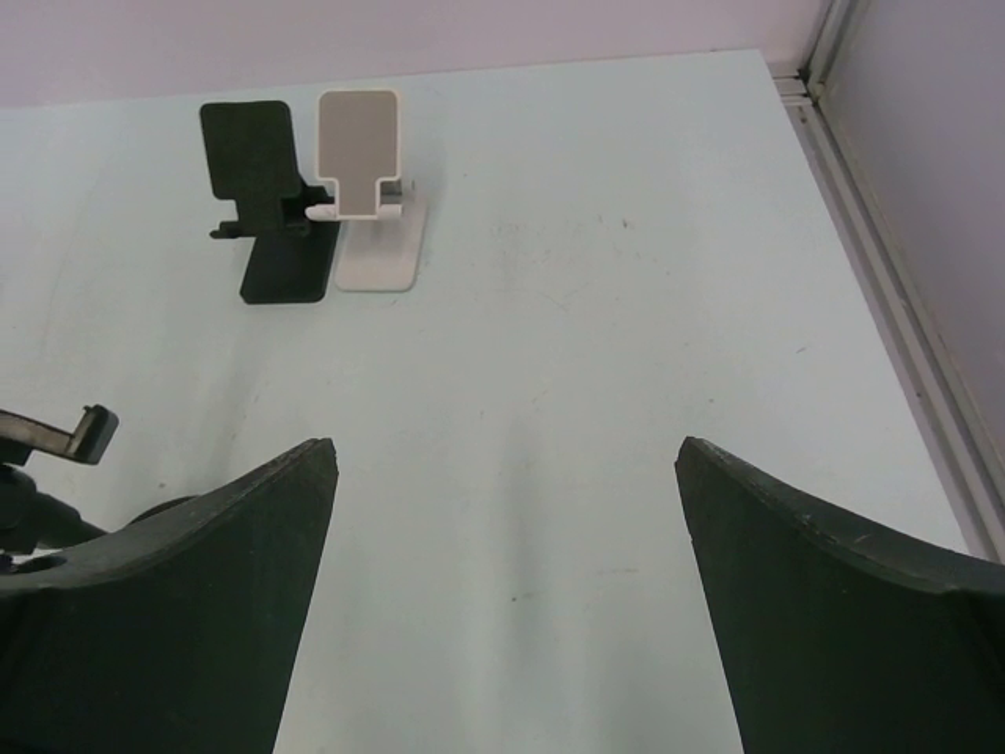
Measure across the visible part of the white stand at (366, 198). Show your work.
Physical span ≈ 14.8 cm
Endpoints: (366, 91), (366, 291)
Span in the image = 291 - 91 = 200 px
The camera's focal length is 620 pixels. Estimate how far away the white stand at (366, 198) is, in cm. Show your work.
Depth = focal length × physical span / span in the image = 620 × 14.8 / 200 = 45.9 cm
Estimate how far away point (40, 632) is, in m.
0.06
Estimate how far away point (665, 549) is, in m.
0.38
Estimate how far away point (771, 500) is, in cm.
10.1
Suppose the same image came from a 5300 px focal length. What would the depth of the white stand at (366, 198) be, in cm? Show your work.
Depth = focal length × physical span / span in the image = 5300 × 14.8 / 200 = 392.2 cm
